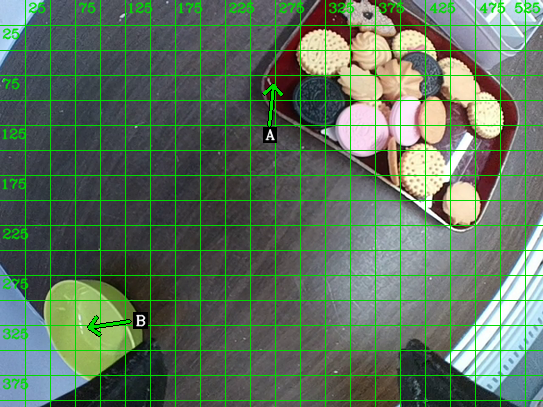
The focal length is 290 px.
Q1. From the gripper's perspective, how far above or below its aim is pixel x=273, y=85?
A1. 0.092 meters up in the tool frame.

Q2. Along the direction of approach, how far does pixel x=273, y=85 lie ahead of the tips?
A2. It's 0.189 meters.

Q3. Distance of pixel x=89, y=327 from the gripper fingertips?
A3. Distance is 0.265 meters.

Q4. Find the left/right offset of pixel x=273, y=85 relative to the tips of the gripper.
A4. About 0.008 meters left.

